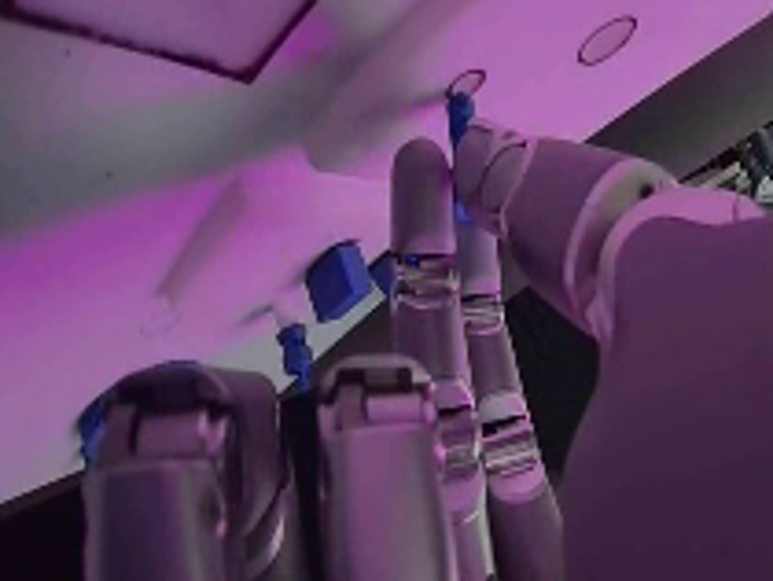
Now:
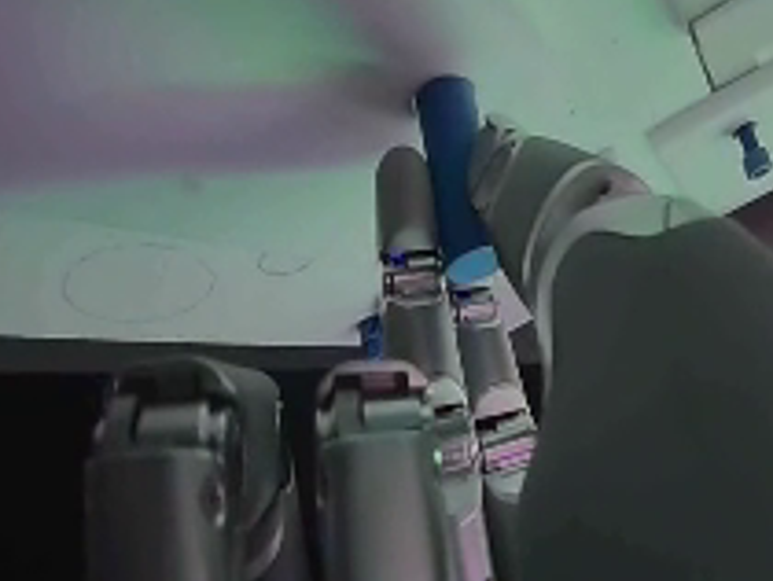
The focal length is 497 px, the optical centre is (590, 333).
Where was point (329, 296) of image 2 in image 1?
[13, 448]
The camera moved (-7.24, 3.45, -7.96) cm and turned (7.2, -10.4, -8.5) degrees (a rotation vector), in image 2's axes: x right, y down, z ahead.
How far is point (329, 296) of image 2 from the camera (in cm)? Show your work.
Same point in image 1: (13, 448)
Lens distortion: too large to triangulate
Estimated depth ~ 22.3 cm
